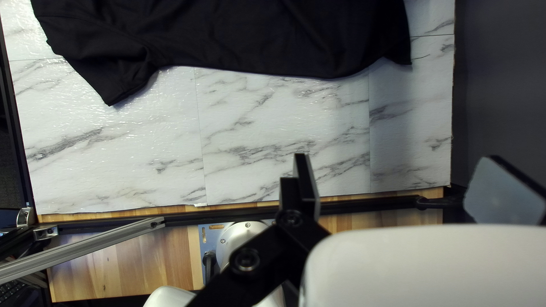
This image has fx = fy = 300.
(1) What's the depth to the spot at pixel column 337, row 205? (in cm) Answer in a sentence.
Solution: The spot at pixel column 337, row 205 sits 56.8 cm from the camera.
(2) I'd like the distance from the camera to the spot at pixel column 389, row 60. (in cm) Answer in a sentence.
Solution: The spot at pixel column 389, row 60 has a depth from the camera of 53.3 cm.
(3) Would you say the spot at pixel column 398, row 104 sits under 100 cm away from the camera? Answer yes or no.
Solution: yes
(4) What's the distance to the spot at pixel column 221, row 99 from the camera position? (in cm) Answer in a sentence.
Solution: Looking through the camera, the spot at pixel column 221, row 99 is about 53.0 cm away.
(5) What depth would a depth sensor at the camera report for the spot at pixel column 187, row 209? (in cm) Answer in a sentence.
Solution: From the lens, the spot at pixel column 187, row 209 is about 55.9 cm away.
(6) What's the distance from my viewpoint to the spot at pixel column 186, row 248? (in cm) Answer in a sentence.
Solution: Seen from the camera, the spot at pixel column 186, row 248 lies at a depth of 57.5 cm.
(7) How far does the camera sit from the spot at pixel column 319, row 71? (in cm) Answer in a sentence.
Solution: From where the picture was taken, the spot at pixel column 319, row 71 is about 52.6 cm away.
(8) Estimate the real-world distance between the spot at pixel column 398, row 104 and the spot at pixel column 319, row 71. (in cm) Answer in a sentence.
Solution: The Euclidean distance from the spot at pixel column 398, row 104 to the spot at pixel column 319, row 71 measures 15.9 cm.
